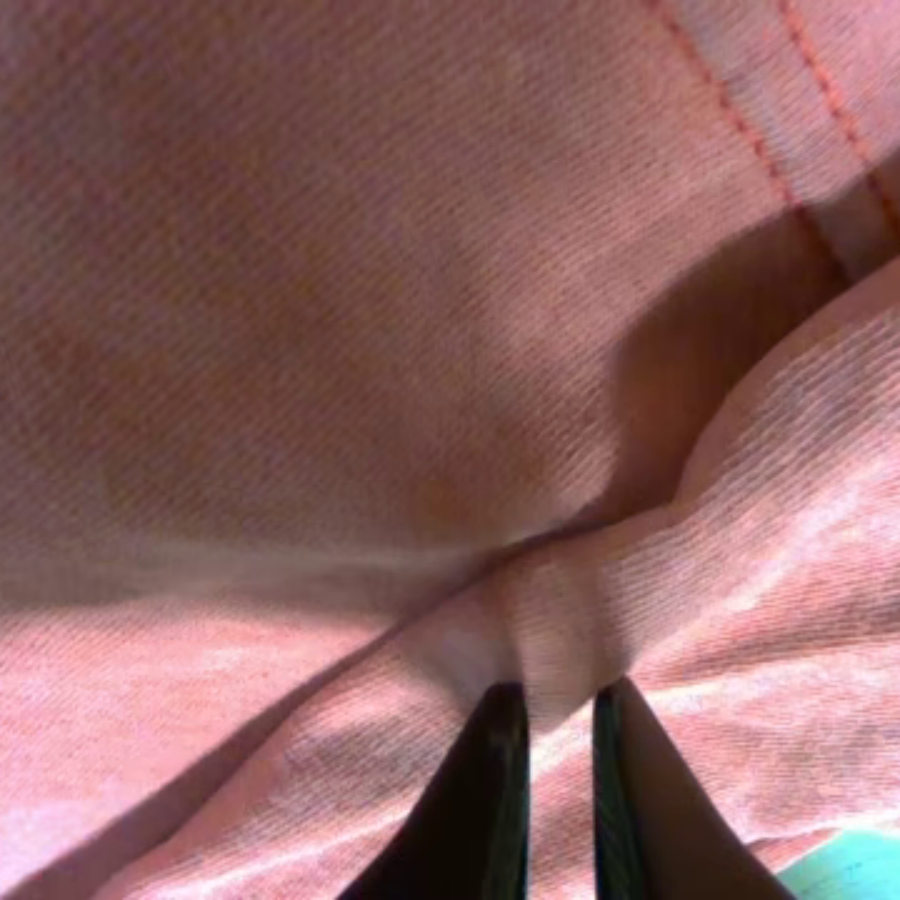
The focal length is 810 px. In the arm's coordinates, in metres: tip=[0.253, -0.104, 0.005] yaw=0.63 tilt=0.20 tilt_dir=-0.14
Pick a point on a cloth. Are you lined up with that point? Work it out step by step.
Cloth: at (393, 353)
Spot straight below the gripper: (551, 730)
Offset right in the picture ≈ -0.014 m
Offset up in the picture ≈ 0.047 m
Picture right, in the arm's axes = (cos(yaw), sin(yaw)) = (cos(0.63), sin(0.63)) = (0.808, 0.589)
Picture up, in the arm's axes = (-sin(yaw), cos(yaw)) = (-0.589, 0.808)
Move = offset right × picture right + offset up × picture up = -0.014 × (0.808, 0.589) + 0.047 × (-0.589, 0.808) = (-0.039, 0.030) m
Goal = tip + move = (0.253, -0.104) + (-0.039, 0.030) = (0.214, -0.074) m
Length of the move = √((-0.039)² + 0.030²) = 0.049 m
Lined up (within 0.02 m)? 0.049 ≥ 0.02, so no
